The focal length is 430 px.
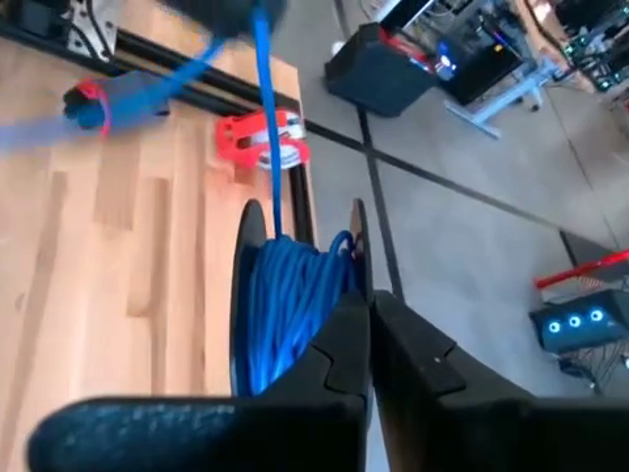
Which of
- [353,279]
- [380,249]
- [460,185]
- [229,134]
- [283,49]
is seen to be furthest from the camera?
[460,185]

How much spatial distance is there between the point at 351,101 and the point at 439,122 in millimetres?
858

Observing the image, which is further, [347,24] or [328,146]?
[347,24]

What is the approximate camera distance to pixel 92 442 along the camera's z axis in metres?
0.034

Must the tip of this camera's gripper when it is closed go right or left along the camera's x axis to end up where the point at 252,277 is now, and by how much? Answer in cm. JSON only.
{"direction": "left", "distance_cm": 3.3}

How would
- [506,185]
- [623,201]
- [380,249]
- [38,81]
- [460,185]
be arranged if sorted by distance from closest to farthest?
[38,81] → [380,249] → [460,185] → [506,185] → [623,201]

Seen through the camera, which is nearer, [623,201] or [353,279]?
[353,279]

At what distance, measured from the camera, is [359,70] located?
2.175m

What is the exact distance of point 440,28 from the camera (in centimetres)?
330.9

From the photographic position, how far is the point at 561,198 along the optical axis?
369.0 centimetres

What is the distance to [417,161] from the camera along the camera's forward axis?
2527 mm

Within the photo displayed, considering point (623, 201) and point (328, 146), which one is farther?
point (623, 201)

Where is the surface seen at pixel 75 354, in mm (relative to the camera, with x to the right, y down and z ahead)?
(-228, 113, 406)

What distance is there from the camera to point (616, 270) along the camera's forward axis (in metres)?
2.612

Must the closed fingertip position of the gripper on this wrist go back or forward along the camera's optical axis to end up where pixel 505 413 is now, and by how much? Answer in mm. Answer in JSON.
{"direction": "back", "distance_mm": 69}

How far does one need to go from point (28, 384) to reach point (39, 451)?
0.427 m

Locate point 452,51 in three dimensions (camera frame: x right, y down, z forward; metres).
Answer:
(1.062, -1.412, 3.158)

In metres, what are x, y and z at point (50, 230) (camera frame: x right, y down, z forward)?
(-0.273, -0.006, 0.440)

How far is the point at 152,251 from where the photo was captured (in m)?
0.496

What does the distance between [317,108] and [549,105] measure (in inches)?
146.20

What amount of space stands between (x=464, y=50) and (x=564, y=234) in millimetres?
1695

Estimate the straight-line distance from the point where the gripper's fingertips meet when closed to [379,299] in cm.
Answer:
1.8

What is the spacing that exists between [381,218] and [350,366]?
2.056 m

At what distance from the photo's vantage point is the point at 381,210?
6.943 ft

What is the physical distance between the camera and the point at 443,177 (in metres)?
2.629

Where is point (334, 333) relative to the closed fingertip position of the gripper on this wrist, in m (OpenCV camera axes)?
(-0.010, 0.000, -0.035)

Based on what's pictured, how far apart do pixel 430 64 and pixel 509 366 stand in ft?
5.552
